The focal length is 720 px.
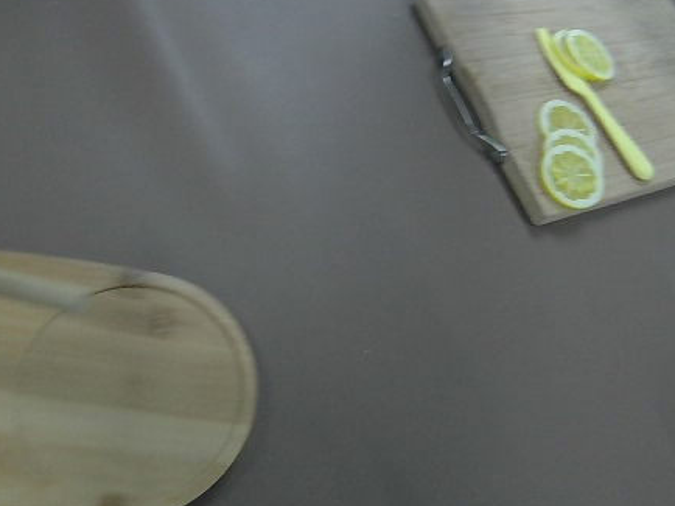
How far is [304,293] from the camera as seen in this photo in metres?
0.493

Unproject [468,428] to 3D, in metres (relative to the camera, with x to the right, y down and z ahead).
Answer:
(0.087, 0.116, 0.482)

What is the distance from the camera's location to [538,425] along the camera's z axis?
0.501 metres

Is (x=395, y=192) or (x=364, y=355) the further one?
(x=395, y=192)

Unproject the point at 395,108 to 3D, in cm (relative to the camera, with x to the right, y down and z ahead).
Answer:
(4.8, -12.0, 59.5)

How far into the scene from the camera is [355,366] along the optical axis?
0.478 m

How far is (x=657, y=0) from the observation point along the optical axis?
2.867 ft

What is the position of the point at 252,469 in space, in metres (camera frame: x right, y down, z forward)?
(-0.049, 0.124, 0.422)

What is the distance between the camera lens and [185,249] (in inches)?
18.93

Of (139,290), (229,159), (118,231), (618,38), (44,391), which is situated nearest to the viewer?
(44,391)

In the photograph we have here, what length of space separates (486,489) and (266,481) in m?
0.143

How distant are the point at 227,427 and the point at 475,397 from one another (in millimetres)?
175

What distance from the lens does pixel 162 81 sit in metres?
0.548

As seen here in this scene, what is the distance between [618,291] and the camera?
1.946ft

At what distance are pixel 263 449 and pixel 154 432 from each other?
6.4 centimetres

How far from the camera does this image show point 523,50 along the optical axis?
2.272 ft

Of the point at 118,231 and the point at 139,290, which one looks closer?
the point at 139,290

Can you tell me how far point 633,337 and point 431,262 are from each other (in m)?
0.180

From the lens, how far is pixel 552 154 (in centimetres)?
62.2

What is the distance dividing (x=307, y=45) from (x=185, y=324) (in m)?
0.288

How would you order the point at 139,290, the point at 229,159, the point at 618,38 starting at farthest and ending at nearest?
the point at 618,38, the point at 229,159, the point at 139,290

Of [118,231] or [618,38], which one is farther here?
[618,38]

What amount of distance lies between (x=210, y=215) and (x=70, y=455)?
0.600 feet
